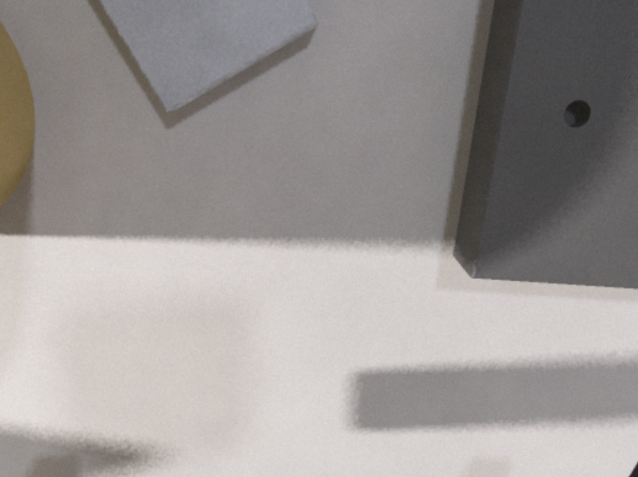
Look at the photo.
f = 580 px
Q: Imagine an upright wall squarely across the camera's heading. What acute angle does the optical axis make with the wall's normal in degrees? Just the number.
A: 75
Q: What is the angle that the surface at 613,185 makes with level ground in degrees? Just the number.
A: 0
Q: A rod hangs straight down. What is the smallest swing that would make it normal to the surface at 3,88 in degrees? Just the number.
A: 80
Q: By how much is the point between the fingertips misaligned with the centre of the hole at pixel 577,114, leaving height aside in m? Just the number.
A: 0.09
